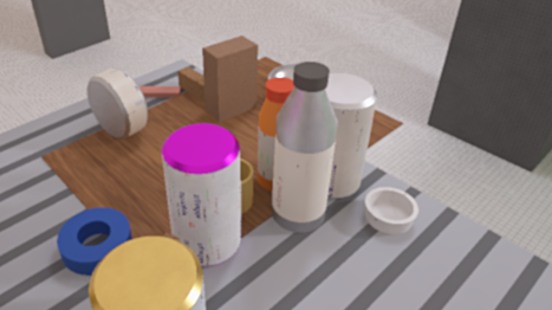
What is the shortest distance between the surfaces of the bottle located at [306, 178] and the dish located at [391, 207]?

4.0 cm.

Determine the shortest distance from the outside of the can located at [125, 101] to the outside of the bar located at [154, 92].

4.9 cm.

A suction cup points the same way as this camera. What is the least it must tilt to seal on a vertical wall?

39 deg.

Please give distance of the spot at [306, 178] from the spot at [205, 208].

10.1 cm.

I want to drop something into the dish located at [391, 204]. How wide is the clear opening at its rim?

4.3 cm.

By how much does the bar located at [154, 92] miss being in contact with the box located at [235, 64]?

5.2 cm.

